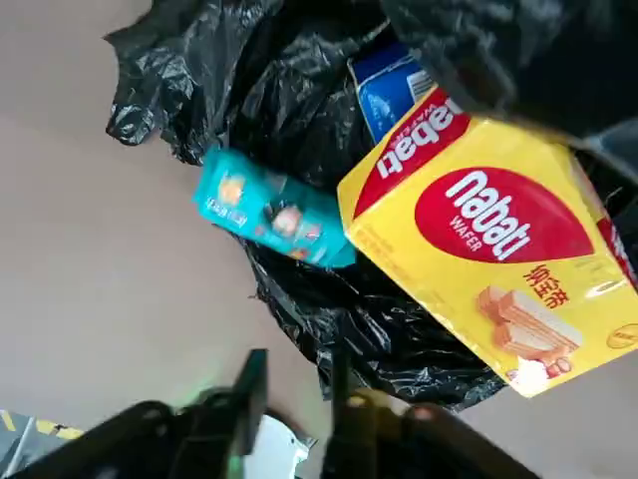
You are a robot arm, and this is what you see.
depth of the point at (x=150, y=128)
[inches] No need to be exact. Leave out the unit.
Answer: 10
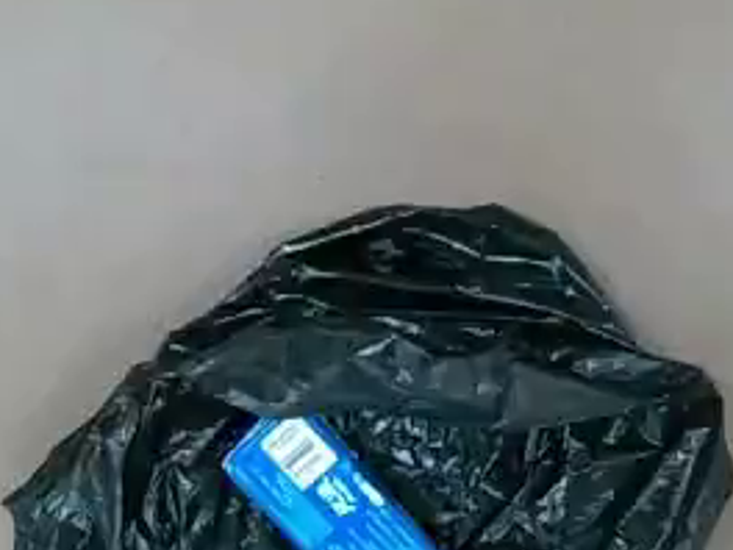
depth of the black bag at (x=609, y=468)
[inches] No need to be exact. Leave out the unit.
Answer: 24
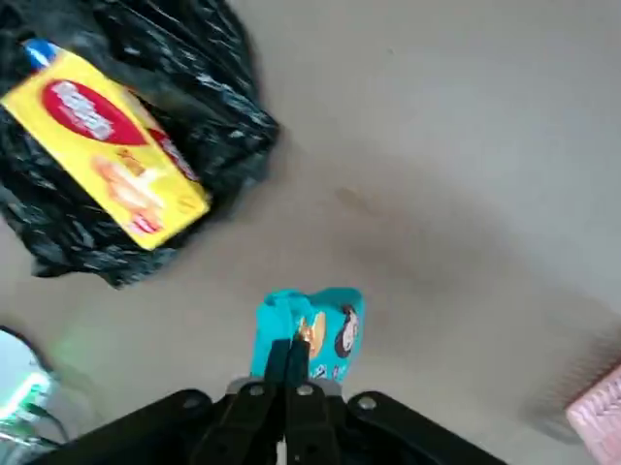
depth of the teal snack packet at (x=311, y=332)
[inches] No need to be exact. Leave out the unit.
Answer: 6
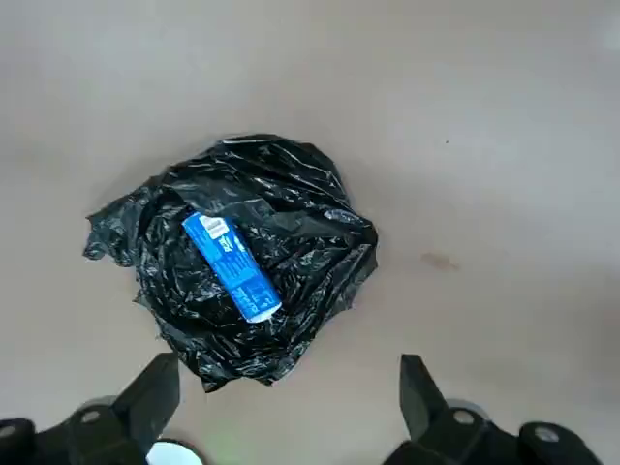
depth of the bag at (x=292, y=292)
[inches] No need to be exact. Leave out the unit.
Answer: 24
